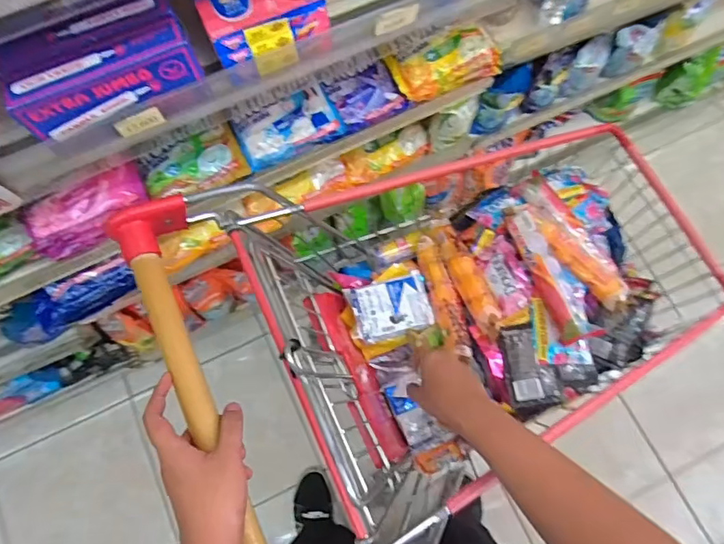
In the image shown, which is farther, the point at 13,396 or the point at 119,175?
the point at 13,396

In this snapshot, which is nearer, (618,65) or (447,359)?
(447,359)

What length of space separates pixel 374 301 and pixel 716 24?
1171mm

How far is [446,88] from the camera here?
33.00 inches

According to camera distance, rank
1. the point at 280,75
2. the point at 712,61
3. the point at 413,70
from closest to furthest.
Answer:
1. the point at 280,75
2. the point at 413,70
3. the point at 712,61

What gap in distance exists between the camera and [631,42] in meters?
1.022

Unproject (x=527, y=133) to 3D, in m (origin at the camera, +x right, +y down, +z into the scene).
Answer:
(0.421, -0.352, 1.267)

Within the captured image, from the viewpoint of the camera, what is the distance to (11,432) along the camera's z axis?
1385 millimetres

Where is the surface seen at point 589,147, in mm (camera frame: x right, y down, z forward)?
(651, -356, 1429)

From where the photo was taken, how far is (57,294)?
847 mm

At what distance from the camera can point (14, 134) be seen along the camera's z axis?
0.628m

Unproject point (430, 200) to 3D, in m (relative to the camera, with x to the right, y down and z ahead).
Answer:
(0.169, -0.176, 1.229)

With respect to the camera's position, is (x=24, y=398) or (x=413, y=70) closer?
(x=413, y=70)

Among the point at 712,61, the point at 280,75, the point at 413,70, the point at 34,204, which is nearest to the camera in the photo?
the point at 280,75

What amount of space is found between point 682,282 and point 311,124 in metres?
0.654

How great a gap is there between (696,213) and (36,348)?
1.892m

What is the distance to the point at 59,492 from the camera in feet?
4.567

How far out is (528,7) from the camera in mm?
850

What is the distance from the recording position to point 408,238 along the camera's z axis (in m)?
0.842

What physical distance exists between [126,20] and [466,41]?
517 millimetres

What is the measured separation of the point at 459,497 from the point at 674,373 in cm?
114.5

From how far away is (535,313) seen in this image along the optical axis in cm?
70.3

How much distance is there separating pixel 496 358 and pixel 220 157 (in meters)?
0.520
